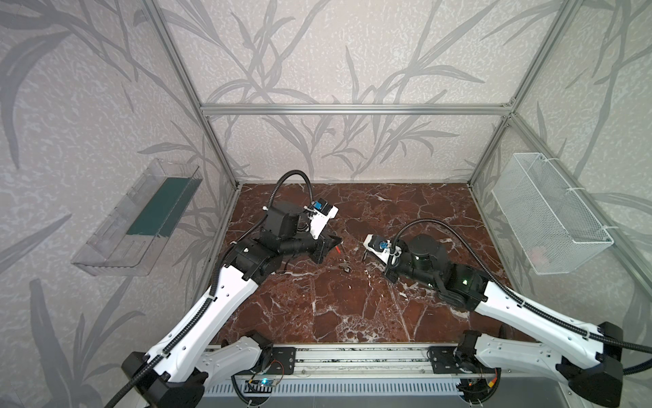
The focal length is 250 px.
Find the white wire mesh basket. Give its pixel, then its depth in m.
(555, 238), 0.782 m
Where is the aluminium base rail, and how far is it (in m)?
(402, 361), 0.760 m
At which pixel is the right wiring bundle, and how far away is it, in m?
(474, 391), 0.736 m
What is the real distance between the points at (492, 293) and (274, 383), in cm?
63.2
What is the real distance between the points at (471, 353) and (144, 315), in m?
0.907
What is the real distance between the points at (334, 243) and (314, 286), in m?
0.310
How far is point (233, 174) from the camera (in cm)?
122.4
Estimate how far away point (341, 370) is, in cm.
74.0
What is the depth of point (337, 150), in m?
1.147
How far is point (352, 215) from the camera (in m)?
1.120
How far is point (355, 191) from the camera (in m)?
1.206
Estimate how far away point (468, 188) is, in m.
1.246
